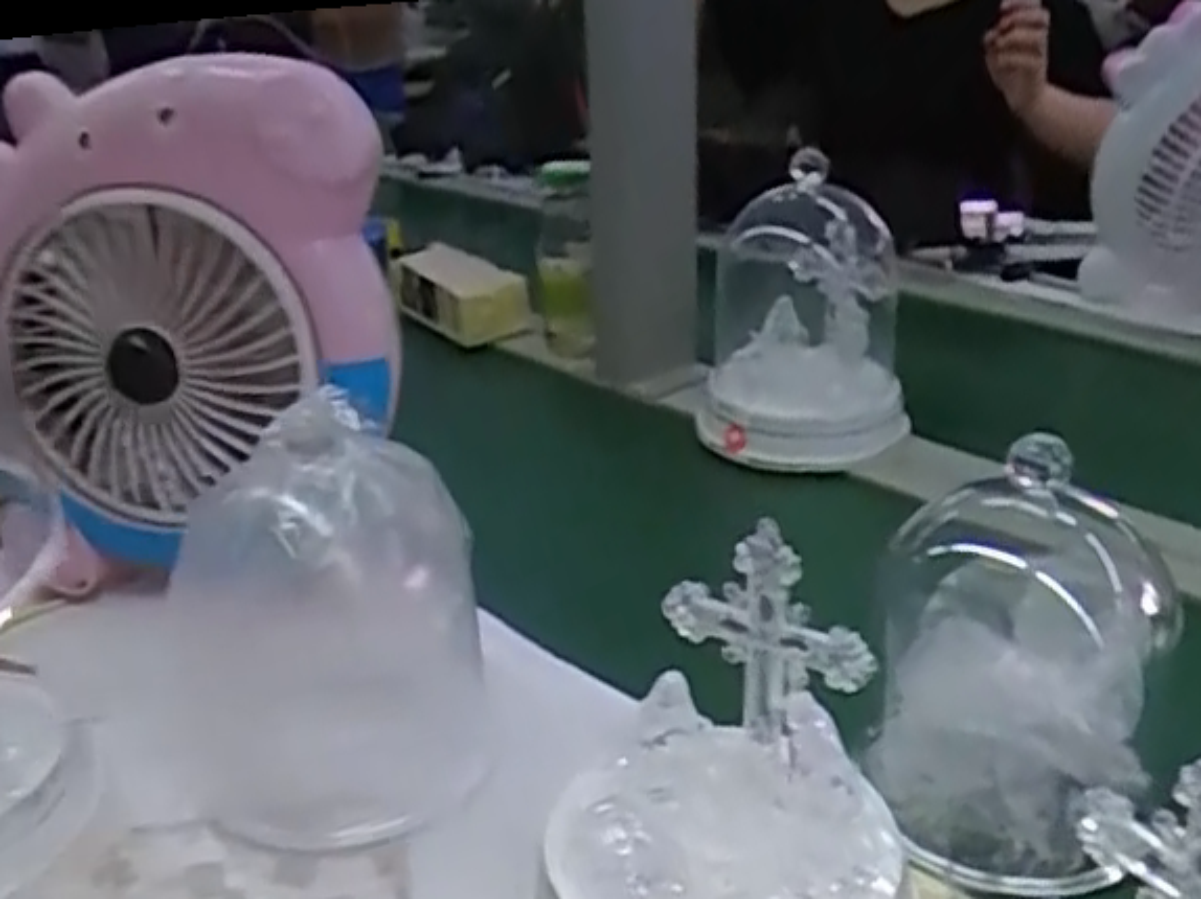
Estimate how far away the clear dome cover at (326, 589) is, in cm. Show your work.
Endpoints: (326, 385), (326, 849)
Physical size ~ 21.4 cm
Apparent size = 849 - 385 = 464 px
Focal length ~ 1250 px
Distance = focal length * physical size / apparent size = 1250 * 21.4 / 464 = 57.7 cm
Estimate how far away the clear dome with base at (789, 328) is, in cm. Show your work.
Endpoints: (801, 148), (801, 472)
Physical size ~ 23.0 cm
Apparent size = 472 - 148 = 324 px
Distance = focal length * physical size / apparent size = 1250 * 23.0 / 324 = 88.7 cm
